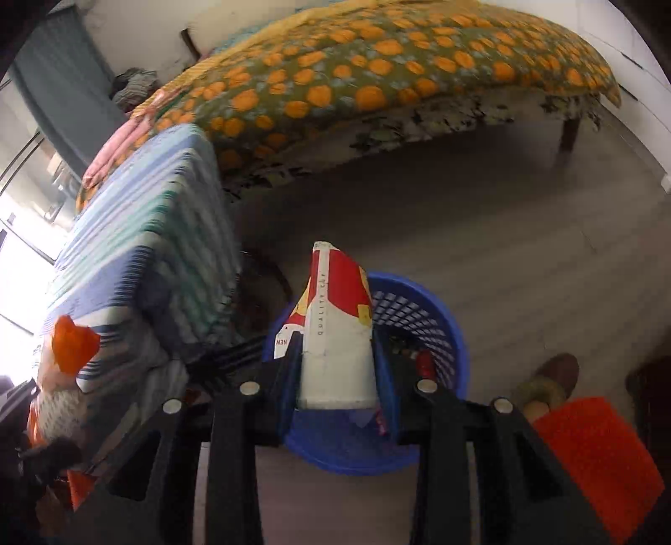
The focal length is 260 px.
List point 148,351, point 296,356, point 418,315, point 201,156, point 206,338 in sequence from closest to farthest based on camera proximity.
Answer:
point 296,356, point 148,351, point 201,156, point 206,338, point 418,315

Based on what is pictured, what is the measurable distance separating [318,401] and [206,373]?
1.248 feet

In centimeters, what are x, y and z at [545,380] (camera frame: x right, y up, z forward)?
(39.7, -19.4, 33.7)

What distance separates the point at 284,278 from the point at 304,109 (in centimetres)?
42.4

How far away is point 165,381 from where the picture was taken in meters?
0.251

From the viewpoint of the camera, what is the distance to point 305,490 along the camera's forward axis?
430mm

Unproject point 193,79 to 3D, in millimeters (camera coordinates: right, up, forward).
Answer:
(-546, 763, 656)

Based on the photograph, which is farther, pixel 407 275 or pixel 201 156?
pixel 407 275

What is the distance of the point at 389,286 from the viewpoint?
1.103 feet

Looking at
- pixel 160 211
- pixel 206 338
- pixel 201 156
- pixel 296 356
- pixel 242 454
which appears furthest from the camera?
pixel 206 338

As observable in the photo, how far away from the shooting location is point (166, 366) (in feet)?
0.856

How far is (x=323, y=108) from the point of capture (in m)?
0.387

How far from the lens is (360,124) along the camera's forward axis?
0.507m

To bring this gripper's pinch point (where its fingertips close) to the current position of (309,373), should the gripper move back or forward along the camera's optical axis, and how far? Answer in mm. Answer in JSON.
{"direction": "back", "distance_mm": 34}

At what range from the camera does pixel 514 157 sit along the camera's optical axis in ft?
2.103

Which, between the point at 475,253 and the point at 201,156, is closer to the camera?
the point at 201,156

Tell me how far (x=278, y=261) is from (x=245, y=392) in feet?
2.183

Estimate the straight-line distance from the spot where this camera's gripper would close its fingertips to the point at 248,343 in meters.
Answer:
0.376

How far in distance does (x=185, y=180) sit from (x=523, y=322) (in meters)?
0.651

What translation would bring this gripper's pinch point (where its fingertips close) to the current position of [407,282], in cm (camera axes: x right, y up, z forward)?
(8.8, 3.1, 18.0)

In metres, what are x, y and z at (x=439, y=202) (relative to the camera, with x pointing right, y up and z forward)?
(0.286, 0.209, 0.648)

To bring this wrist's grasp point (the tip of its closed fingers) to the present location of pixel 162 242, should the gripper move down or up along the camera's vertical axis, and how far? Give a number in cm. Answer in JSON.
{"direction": "up", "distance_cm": 7.0}

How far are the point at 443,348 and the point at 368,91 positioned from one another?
437mm

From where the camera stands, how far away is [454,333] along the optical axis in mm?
265

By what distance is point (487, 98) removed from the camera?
43.7 cm

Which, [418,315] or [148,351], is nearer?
[148,351]

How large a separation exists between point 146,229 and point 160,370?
17.6 cm
